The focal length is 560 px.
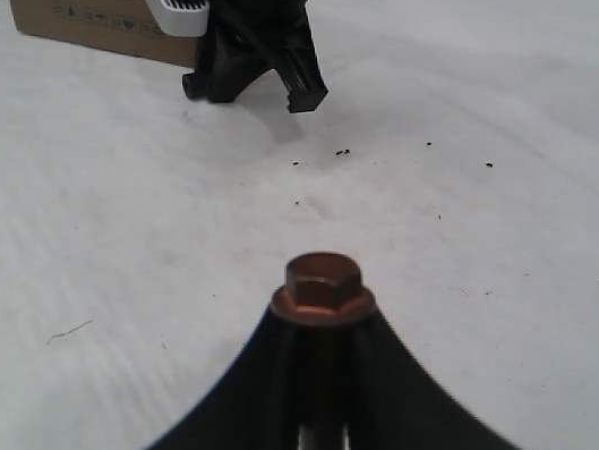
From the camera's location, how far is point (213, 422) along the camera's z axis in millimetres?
75

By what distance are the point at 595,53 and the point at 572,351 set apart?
1.147 ft

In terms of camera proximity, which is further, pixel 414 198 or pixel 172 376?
pixel 414 198

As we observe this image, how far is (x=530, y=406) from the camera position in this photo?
0.268 m

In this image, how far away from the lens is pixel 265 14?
0.948ft

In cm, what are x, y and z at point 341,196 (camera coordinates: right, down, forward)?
(2.6, -1.8, 34.6)

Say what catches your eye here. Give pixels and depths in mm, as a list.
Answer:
- cardboard box [66,2]: 394 mm
- copper bolt [321,286]: 98 mm

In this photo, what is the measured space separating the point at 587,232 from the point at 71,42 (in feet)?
1.257

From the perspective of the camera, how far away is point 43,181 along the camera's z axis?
0.324 meters

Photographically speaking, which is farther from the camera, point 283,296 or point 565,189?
point 565,189

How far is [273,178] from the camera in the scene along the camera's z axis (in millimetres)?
350

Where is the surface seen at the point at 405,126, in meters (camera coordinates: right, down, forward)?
(0.078, -0.072, 0.404)

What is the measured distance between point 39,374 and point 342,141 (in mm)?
229

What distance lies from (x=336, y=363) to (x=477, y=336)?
0.212 metres

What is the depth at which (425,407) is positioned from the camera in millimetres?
78

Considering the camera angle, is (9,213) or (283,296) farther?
(9,213)

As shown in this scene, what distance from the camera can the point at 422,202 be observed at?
35.2 centimetres

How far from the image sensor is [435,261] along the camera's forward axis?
32.1 centimetres
